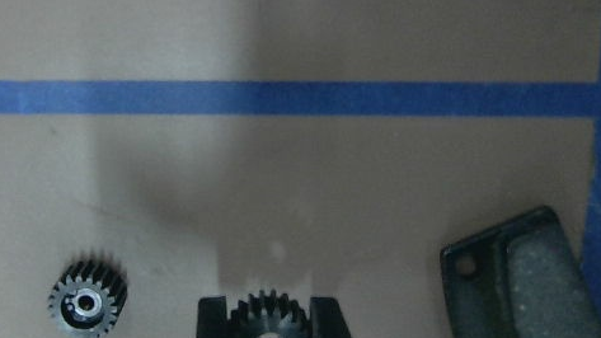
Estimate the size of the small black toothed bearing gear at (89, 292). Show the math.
True size ≈ 2.2 cm
Edges: (70, 333), (104, 263)
Size in the image = √((104 − 70)² + (333 − 263)²) = 78 px
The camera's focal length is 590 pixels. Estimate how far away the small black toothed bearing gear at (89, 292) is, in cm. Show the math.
Distance = focal length × true size / size in the image = 590 × 2.2 / 78 = 16.6 cm
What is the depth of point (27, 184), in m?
0.179
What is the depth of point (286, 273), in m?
0.181
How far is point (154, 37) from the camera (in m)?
0.169
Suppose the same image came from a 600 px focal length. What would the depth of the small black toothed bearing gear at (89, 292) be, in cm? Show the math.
Distance = focal length × true size / size in the image = 600 × 2.2 / 78 = 16.9 cm
